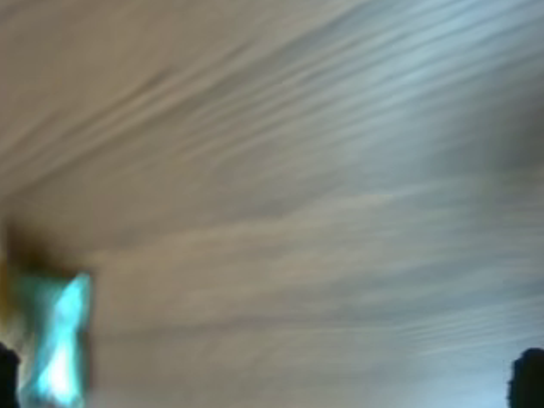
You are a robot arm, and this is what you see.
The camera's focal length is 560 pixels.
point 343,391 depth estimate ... 410 mm
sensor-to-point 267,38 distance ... 365 mm
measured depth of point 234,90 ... 383 mm
